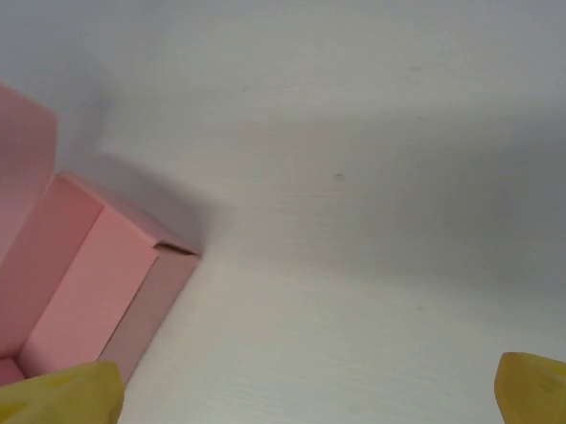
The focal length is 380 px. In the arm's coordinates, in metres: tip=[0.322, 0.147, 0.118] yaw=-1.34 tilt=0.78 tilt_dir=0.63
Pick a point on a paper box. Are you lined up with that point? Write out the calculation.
Paper box: pixel (89, 278)
Spot straight below the gripper: (378, 348)
Error right in the picture: about -0.201 m
Error up in the picture: about 0.044 m
Picture right, in the arm's axes = (cos(yaw), sin(yaw)) = (cos(-1.34), sin(-1.34)) = (0.229, -0.973)
Picture up, in the arm's axes = (-sin(yaw), cos(yaw)) = (0.973, 0.229)
Move = error right * picture right + error up * picture up = -0.201 * (0.229, -0.973) + 0.044 * (0.973, 0.229) = (-0.003, 0.206) m
Target = tip + move = (0.322, 0.147) + (-0.003, 0.206) = (0.319, 0.353) m
Length of the move = sqrt((-0.003)^2 + 0.206^2) = 0.206 m
Lined up (within 0.02 m)? 0.206 >= 0.02, so no
